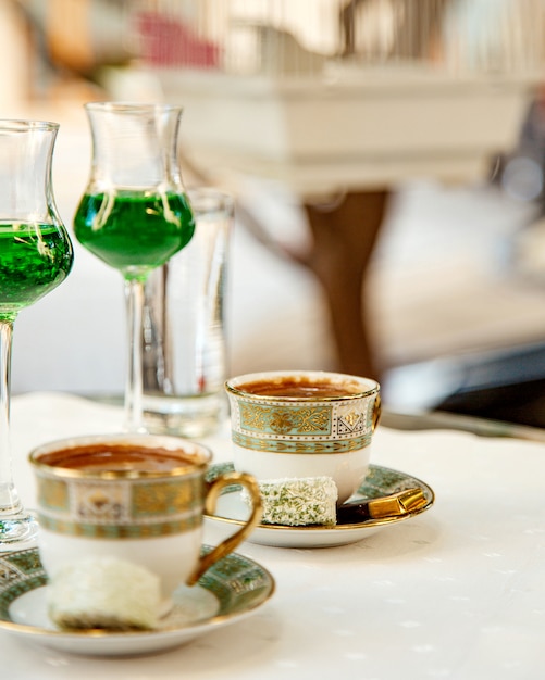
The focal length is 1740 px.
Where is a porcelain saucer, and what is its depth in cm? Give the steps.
Position in the image: (320, 534)
Edges: (207, 521), (433, 502)
Size in pixels = √((433 − 207)² + (521 − 502)²) = 227 px
Real size ≈ 10.1 cm
Distance from the camera = focal length × real size / size in pixels = 1740 × 10.1 / 227 = 77.4 cm
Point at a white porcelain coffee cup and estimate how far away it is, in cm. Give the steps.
Position in the image: (131, 504)
Edges: (39, 491), (257, 521)
Size in pixels = √((257 − 39)² + (521 − 491)²) = 220 px
Real size ≈ 8.2 cm
Distance from the camera = focal length × real size / size in pixels = 1740 × 8.2 / 220 = 64.9 cm
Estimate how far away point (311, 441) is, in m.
0.782
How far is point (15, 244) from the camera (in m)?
0.795
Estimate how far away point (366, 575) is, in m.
0.753
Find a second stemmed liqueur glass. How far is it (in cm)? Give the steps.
Position in the image: (133, 210)
Edges: (133, 105), (133, 428)
Size in pixels = 428 − 105 = 323 px
Real size ≈ 17.1 cm
Distance from the camera = focal length × real size / size in pixels = 1740 × 17.1 / 323 = 92.1 cm
